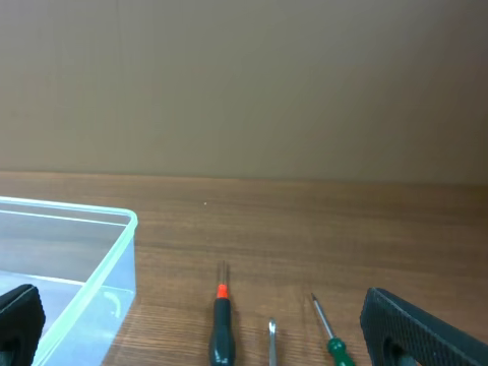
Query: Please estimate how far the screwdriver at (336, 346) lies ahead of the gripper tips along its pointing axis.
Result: 130 mm
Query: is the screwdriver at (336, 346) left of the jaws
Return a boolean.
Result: False
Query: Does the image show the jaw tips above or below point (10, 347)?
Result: Above
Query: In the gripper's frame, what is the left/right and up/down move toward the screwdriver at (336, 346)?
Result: Right 115 mm; down 178 mm
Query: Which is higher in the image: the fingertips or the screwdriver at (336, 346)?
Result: The fingertips
